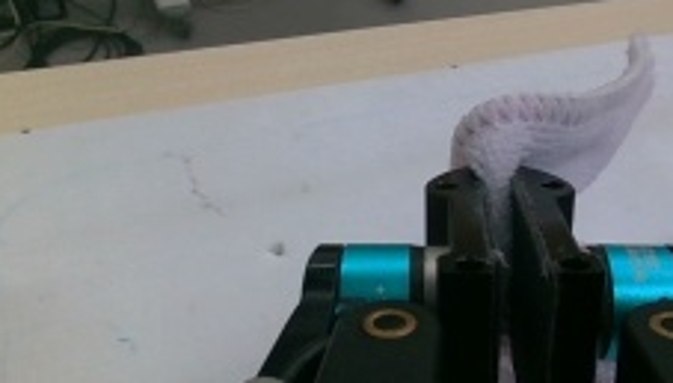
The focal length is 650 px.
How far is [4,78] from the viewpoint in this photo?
13.37 inches

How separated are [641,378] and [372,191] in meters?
0.204

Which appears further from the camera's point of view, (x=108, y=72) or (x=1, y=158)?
(x=108, y=72)

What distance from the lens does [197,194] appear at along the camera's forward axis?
10.33 inches

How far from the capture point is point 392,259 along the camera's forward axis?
8.6cm

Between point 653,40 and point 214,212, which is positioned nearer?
point 214,212

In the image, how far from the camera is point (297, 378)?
0.072 metres

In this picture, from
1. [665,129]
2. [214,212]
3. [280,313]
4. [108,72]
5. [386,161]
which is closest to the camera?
[280,313]

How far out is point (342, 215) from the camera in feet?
0.843

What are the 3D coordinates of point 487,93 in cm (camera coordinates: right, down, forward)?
(7.6, -4.9, 31.7)

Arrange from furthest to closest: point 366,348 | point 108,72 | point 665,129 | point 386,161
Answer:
point 108,72 > point 665,129 > point 386,161 > point 366,348

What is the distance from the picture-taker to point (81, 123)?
0.290 meters

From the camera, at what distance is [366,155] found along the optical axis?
28.2cm

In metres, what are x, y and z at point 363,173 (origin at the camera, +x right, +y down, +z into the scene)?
(0.012, -0.007, 0.274)

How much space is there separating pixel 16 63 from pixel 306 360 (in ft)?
4.888

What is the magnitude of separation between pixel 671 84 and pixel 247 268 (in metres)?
0.251

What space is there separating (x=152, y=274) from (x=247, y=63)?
15.7cm

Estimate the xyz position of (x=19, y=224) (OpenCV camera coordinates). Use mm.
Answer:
(-112, 12, 250)

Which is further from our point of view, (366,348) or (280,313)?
(280,313)

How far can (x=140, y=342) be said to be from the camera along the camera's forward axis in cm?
21.5

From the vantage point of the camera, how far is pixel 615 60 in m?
0.344

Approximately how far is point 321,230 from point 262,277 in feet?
0.100

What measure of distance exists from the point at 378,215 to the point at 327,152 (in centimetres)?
4.1
